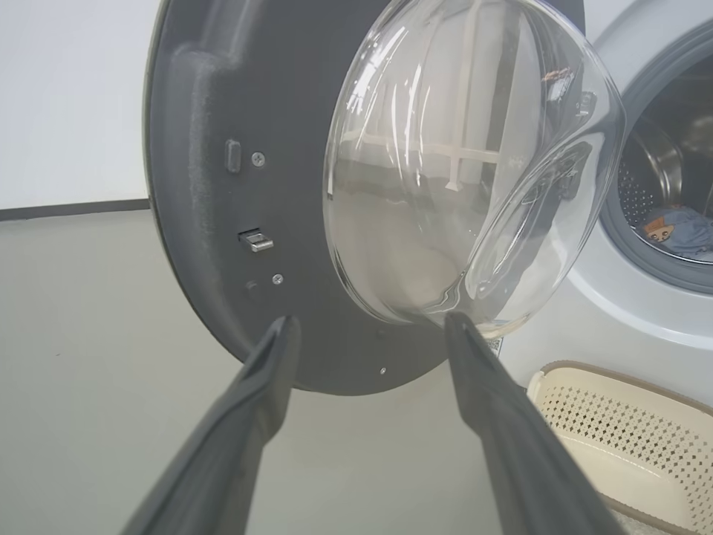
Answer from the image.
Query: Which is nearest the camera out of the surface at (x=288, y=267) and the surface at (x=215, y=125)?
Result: The surface at (x=215, y=125)
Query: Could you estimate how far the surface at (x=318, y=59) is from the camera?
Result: 197 mm
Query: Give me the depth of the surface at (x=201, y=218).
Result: 196 mm
